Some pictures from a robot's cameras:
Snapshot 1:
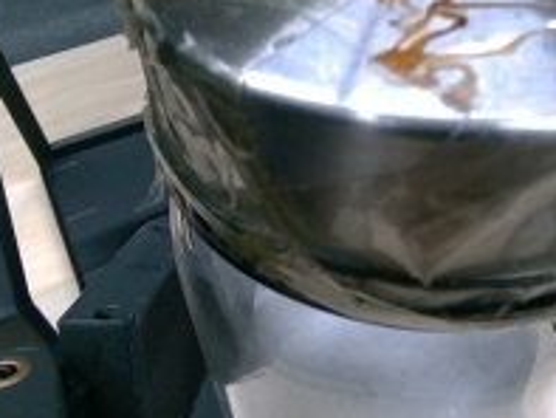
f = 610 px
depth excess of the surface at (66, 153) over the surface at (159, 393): 25.0 centimeters
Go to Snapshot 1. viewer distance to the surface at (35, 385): 6.8 centimeters
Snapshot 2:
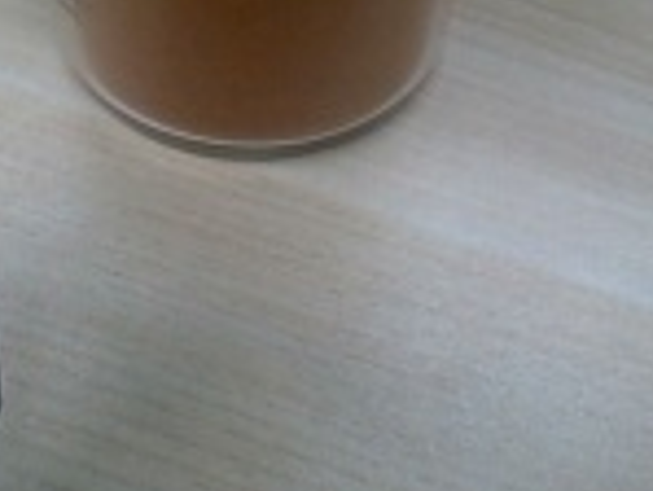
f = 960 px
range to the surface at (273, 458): 14.3 centimeters
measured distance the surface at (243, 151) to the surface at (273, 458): 5.6 centimeters
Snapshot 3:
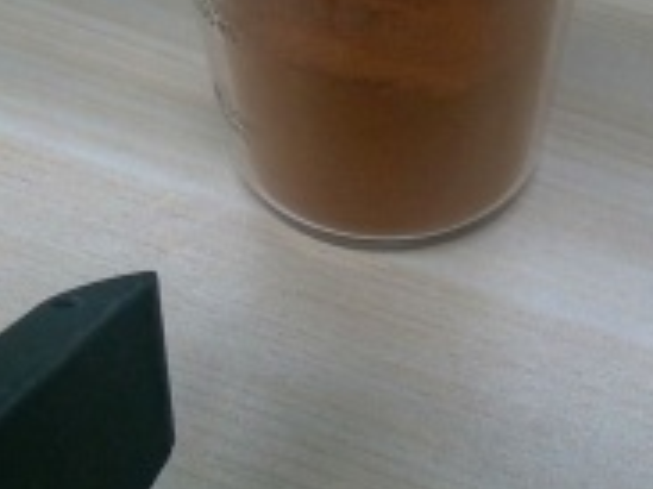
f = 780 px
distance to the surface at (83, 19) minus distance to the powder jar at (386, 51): 9.4 centimeters
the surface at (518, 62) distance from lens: 14.0 centimeters
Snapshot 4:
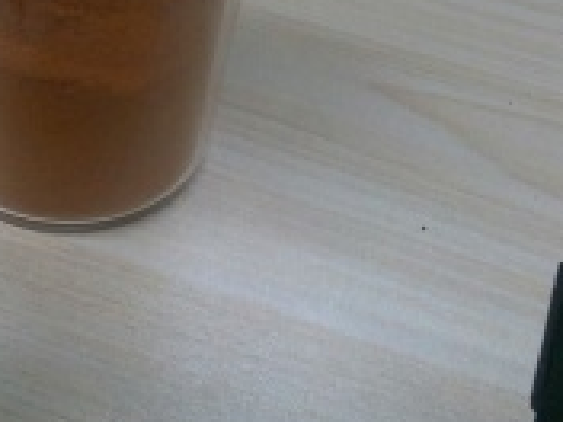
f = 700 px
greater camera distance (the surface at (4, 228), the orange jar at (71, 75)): the surface at (4, 228)
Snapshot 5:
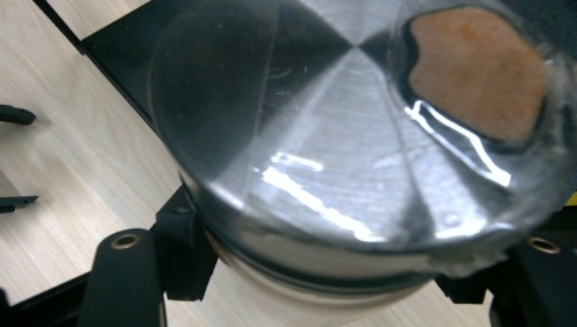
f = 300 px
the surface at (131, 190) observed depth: 32.8 centimeters
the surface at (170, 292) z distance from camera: 7.8 centimeters
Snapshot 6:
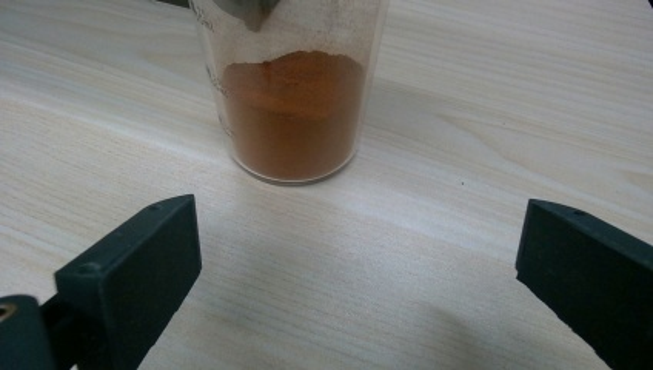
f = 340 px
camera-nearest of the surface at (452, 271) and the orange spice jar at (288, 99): the orange spice jar at (288, 99)
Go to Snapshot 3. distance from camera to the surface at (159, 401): 9.2 centimeters
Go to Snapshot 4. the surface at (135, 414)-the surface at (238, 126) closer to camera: the surface at (135, 414)
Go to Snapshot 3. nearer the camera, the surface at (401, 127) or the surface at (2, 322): the surface at (401, 127)
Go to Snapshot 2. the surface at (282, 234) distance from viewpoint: 16.2 centimeters
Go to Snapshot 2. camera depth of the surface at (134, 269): 15.7 centimeters
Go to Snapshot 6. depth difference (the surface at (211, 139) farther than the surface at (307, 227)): 2.9 centimeters
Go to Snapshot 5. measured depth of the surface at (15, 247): 29.4 centimeters
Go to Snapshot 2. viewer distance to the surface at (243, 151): 17.1 centimeters
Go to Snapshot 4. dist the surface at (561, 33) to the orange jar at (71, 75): 19.6 centimeters
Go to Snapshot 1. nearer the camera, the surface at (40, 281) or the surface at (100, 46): the surface at (40, 281)
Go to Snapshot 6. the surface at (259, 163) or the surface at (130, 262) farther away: the surface at (259, 163)
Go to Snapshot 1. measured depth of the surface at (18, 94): 30.0 centimeters
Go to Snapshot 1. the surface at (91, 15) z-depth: 158.7 centimeters
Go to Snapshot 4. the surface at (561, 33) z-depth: 26.7 centimeters
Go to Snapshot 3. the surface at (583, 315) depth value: 16.0 centimeters
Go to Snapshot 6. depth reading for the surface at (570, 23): 30.6 centimeters
